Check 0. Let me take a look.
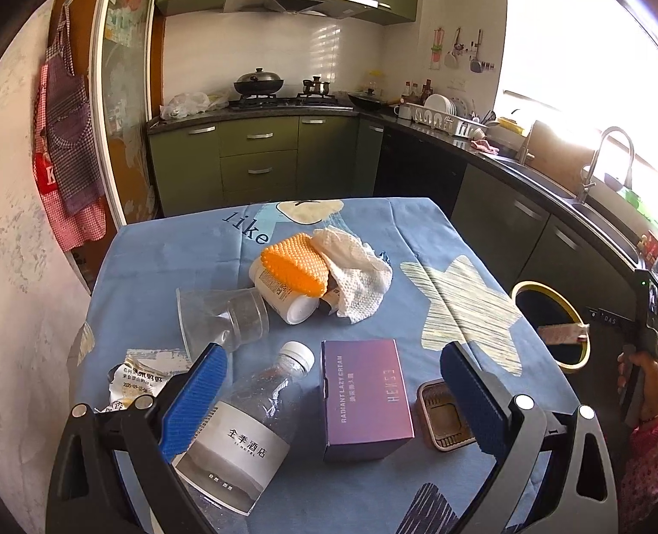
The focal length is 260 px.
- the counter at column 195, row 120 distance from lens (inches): 43.8
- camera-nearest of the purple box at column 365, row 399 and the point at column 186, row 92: purple box at column 365, row 399
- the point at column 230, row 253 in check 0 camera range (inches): 14.3
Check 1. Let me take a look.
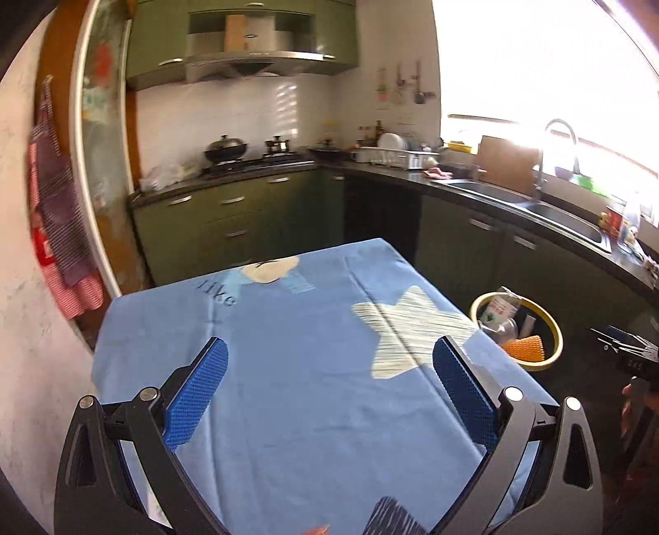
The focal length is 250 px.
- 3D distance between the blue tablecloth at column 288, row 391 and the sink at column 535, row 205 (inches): 44.2
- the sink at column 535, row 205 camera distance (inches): 30.1
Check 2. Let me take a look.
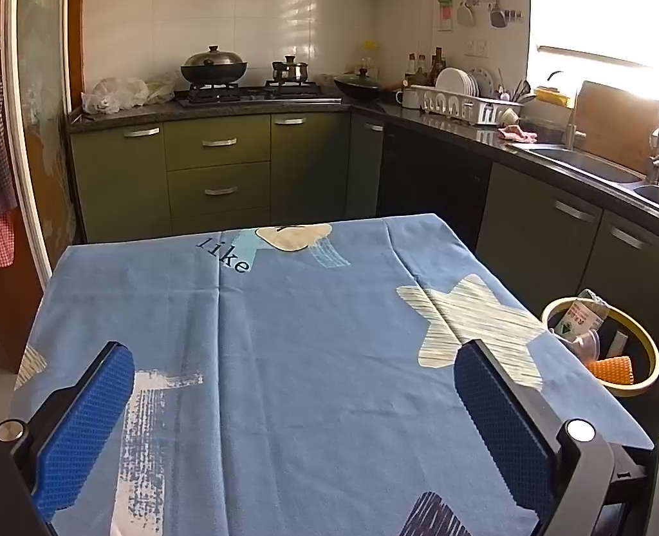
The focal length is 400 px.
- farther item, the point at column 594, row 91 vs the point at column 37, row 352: point at column 594, row 91
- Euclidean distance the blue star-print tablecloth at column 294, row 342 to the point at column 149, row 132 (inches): 53.0
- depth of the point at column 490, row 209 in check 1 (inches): 28.1
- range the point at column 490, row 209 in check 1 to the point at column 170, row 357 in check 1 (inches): 37.4
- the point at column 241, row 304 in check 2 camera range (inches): 18.4
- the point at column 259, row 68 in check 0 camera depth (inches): 49.9
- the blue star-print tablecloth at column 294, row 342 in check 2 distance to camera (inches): 16.4
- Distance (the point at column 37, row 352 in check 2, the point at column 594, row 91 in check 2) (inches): 68.1
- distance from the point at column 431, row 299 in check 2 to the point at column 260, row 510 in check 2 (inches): 13.4
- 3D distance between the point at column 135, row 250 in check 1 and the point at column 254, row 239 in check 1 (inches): 30.7
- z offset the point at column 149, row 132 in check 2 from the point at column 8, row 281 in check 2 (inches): 18.9
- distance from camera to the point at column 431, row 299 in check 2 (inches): 19.8
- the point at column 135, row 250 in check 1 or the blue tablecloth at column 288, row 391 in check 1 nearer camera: blue tablecloth at column 288, row 391 in check 1
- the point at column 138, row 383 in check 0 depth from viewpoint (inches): 6.9
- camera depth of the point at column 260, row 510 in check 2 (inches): 9.7
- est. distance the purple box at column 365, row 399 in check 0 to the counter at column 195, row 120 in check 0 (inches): 58.6
